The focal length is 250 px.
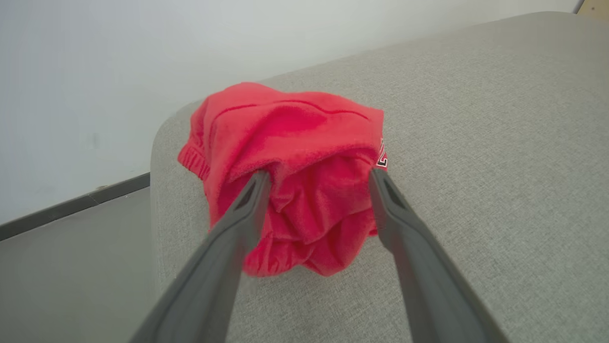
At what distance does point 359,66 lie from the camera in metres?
0.38

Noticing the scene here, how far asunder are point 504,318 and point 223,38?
0.65 m

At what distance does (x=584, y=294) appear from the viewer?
6.34 inches

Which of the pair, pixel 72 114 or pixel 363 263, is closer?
pixel 363 263

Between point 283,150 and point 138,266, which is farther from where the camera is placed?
point 138,266

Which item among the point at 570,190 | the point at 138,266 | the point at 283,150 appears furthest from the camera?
the point at 138,266

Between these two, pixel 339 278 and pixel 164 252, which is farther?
pixel 164 252

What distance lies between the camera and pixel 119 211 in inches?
27.40

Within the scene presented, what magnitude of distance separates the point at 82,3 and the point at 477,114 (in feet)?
2.11

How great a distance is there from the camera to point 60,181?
1.993 feet

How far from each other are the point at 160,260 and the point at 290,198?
0.547 ft

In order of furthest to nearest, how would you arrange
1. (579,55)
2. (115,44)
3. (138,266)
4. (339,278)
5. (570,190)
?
(138,266) > (115,44) > (579,55) > (570,190) > (339,278)

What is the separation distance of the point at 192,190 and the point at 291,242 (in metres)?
0.17

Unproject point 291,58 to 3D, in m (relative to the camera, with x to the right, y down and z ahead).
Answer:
(-0.033, -0.289, 0.665)

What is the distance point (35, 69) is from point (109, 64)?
12.5 centimetres

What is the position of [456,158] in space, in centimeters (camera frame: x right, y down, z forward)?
(14.7, -1.2, 24.2)

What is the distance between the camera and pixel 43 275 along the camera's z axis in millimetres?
569

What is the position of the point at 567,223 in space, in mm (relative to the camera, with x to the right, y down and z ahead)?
(217, 42, 194)

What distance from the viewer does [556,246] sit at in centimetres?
18.3

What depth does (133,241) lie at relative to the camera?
628 millimetres

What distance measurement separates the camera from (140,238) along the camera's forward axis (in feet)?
2.08

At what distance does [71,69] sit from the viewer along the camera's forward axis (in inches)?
19.14

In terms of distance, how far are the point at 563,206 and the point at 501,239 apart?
74 mm
